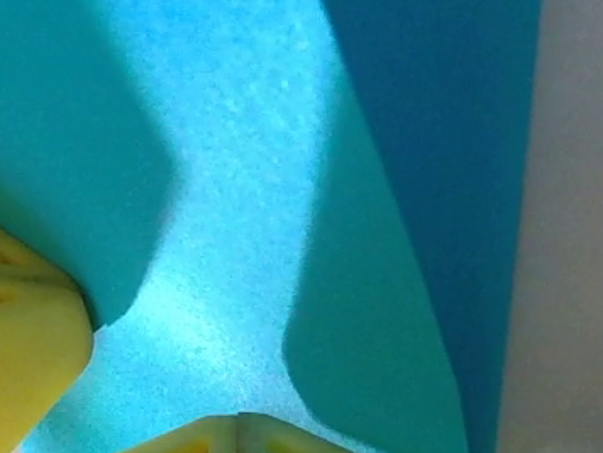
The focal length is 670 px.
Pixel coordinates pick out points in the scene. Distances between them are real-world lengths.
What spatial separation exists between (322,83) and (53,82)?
0.146ft

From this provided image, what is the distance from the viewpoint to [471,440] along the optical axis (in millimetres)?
79

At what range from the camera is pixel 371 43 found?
66 mm

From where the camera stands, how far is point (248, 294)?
0.089 m

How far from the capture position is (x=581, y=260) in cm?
6.4

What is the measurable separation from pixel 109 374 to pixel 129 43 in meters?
0.062

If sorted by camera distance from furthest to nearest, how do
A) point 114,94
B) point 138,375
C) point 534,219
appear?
point 138,375, point 114,94, point 534,219

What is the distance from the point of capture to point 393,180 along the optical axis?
0.071 meters

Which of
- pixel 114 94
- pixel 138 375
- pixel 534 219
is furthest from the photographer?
pixel 138 375

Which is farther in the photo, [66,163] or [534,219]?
[66,163]

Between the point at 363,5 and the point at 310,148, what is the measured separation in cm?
1.7

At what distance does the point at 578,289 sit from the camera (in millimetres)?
66

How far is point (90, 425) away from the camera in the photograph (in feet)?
0.422

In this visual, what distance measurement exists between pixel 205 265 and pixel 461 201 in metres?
0.038

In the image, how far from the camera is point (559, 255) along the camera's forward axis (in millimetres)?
65

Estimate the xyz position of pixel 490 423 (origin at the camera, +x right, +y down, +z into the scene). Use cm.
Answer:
(2.1, 2.2, 7.7)

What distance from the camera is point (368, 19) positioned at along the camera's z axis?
6.6cm

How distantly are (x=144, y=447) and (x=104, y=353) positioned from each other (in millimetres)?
40

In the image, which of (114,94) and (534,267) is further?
(114,94)

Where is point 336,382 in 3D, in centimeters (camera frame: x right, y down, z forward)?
(0.4, 2.0, 8.7)

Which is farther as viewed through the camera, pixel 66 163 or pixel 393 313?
pixel 66 163

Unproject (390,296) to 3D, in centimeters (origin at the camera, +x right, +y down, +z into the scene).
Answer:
(1.0, 0.8, 7.7)
